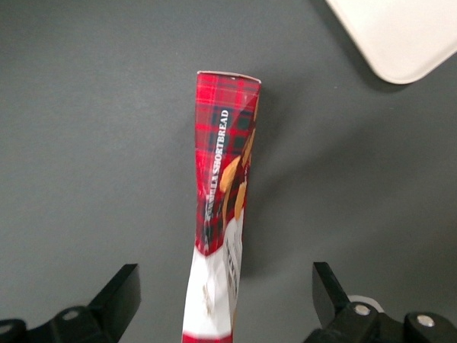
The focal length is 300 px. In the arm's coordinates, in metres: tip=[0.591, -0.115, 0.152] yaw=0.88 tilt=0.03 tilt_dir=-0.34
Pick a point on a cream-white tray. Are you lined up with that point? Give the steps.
Cream-white tray: pixel (410, 21)
Going straight down, the gripper lands at: (228, 226)
Error right in the picture: about 0.167 m
Error up in the picture: about 0.164 m
Picture right, in the arm's axes = (cos(yaw), sin(yaw)) = (cos(0.88), sin(0.88)) = (0.637, 0.771)
Picture up, in the arm's axes = (-sin(yaw), cos(yaw)) = (-0.771, 0.637)
Move = error right * picture right + error up * picture up = 0.167 * (0.637, 0.771) + 0.164 * (-0.771, 0.637) = (-0.020, 0.233) m
New position = tip + move = (0.591, -0.115) + (-0.020, 0.233) = (0.571, 0.118) m
Distance to move = sqrt((-0.020)^2 + 0.233^2) = 0.234 m
Lined up (within 0.02 m)? 0.234 >= 0.02, so no
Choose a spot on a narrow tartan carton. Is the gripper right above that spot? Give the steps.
Narrow tartan carton: pixel (225, 175)
Going straight down, the gripper lands at: (228, 226)
Error right in the picture: about -0.001 m
Error up in the picture: about 0.043 m
Picture right, in the arm's axes = (cos(yaw), sin(yaw)) = (cos(0.88), sin(0.88)) = (0.637, 0.771)
Picture up, in the arm's axes = (-sin(yaw), cos(yaw)) = (-0.771, 0.637)
Move = error right * picture right + error up * picture up = -0.001 * (0.637, 0.771) + 0.043 * (-0.771, 0.637) = (-0.034, 0.027) m
New position = tip + move = (0.591, -0.115) + (-0.034, 0.027) = (0.557, -0.088) m
Distance to move = sqrt((-0.034)^2 + 0.027^2) = 0.043 m
Lined up (within 0.02 m)? 0.043 >= 0.02, so no
